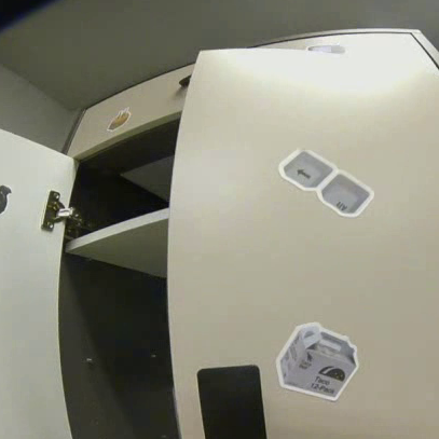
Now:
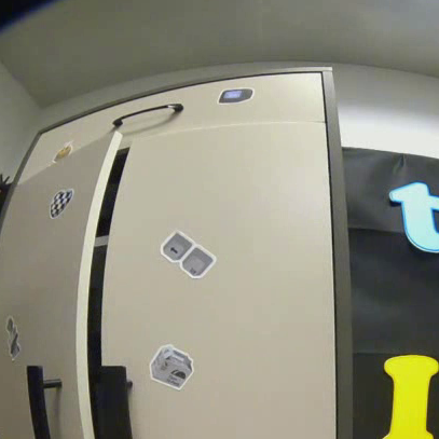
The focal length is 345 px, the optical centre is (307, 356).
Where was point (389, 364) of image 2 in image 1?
out of view
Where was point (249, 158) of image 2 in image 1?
[374, 102]
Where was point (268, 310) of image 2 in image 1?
out of view
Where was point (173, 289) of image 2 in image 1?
[311, 253]
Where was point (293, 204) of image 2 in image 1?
out of view
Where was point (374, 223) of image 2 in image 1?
out of view
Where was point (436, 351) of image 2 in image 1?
out of view
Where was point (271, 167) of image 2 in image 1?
[404, 112]
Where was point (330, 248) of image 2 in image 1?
out of view
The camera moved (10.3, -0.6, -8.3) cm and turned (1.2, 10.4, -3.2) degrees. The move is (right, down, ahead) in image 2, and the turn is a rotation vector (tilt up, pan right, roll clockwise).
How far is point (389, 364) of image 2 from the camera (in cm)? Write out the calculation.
Same point in image 1: out of view, so can't triangulate
Depth ≈ 104.9 cm
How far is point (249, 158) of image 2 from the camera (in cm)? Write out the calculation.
Same point in image 1: (374, 102)
Lens distortion: too large to triangulate
Depth ≈ 34.3 cm
